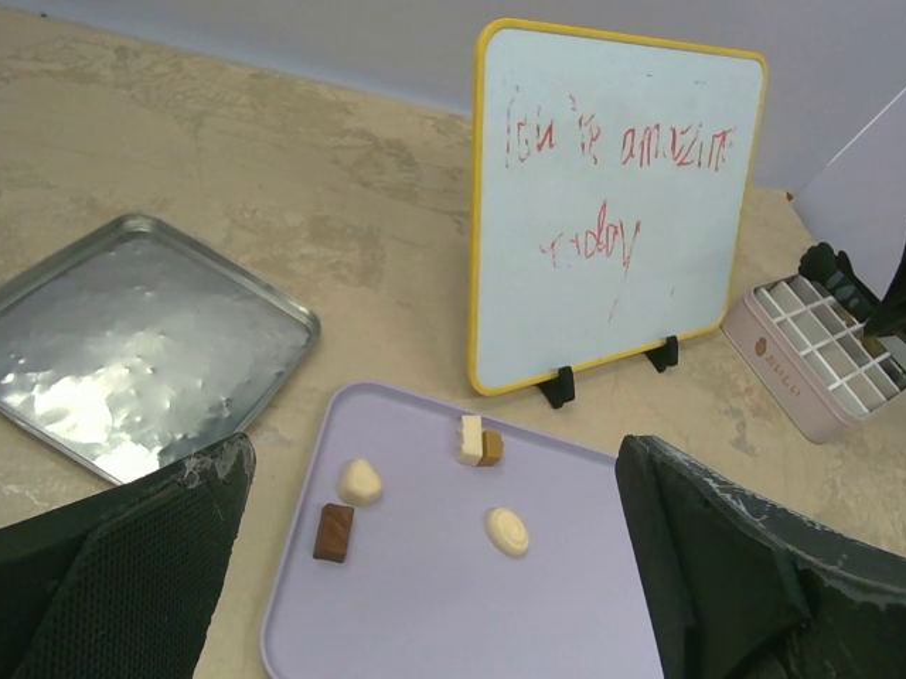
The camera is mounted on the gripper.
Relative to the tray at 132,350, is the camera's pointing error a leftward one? no
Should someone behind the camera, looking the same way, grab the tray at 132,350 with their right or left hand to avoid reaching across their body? left
